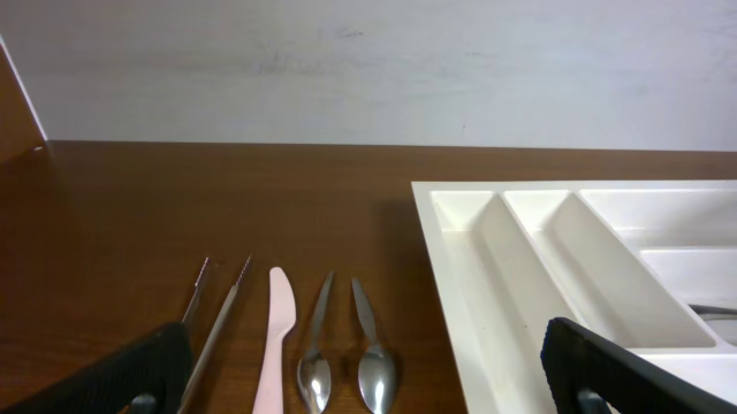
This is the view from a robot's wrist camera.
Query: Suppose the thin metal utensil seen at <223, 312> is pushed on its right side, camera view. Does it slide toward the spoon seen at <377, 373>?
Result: no
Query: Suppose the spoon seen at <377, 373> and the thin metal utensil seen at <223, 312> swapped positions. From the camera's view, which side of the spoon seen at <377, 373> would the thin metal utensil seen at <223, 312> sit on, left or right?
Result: right
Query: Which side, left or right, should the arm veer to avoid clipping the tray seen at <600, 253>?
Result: left
